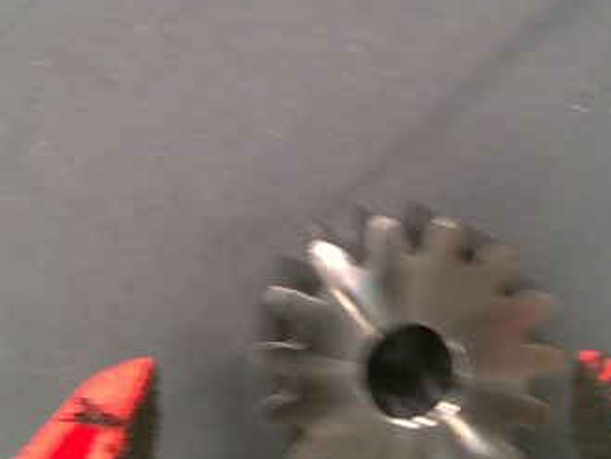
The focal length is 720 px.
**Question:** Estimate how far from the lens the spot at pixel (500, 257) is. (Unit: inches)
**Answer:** 3.8

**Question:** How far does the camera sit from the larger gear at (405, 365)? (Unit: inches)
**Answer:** 3.9

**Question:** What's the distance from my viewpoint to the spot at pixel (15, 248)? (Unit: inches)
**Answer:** 5.1

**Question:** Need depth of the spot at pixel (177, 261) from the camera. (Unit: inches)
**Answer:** 5.2

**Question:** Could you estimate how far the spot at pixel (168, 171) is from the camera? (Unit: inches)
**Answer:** 5.1

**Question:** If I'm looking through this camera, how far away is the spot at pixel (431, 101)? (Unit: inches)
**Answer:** 5.3

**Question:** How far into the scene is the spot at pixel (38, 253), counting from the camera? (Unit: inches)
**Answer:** 5.1

